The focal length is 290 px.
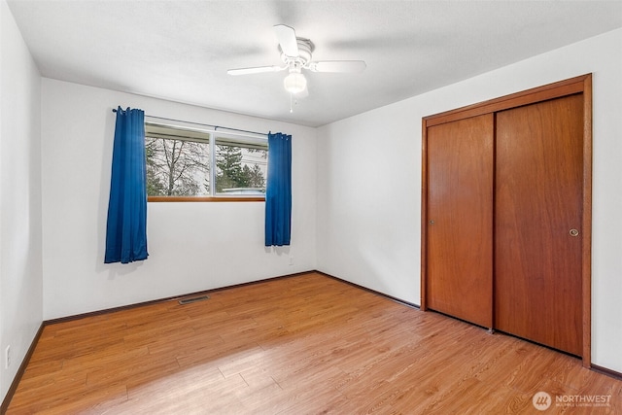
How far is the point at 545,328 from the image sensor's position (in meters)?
2.42

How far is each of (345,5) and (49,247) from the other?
345 cm

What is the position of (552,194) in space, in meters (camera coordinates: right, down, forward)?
(1.98, -0.10, 2.36)

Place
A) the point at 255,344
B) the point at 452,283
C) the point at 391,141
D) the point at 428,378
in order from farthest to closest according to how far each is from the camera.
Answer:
the point at 391,141
the point at 452,283
the point at 255,344
the point at 428,378

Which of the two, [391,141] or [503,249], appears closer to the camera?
[503,249]

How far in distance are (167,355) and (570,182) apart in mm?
3499

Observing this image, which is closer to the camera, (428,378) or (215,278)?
(428,378)

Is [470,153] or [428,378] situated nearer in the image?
[428,378]

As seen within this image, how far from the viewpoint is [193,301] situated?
3.51 metres

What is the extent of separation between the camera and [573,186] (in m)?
2.25

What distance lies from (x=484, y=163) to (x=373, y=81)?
1342mm

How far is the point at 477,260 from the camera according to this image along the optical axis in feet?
9.36

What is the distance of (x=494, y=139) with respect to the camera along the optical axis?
2695mm

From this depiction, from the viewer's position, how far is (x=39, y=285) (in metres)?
2.71

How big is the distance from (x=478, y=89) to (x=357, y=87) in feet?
3.85

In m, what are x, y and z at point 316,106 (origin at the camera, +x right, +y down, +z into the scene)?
(0.07, -1.30, 3.70)

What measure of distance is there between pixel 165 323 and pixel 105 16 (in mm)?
2645

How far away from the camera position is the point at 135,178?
3164 mm

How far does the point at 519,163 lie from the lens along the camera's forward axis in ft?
8.39

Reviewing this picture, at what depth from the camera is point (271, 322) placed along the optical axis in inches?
117

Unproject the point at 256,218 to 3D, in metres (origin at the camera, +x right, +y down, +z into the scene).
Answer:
(-0.81, 0.16, 4.25)

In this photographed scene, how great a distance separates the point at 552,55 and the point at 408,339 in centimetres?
264

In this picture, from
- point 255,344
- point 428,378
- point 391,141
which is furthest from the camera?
point 391,141
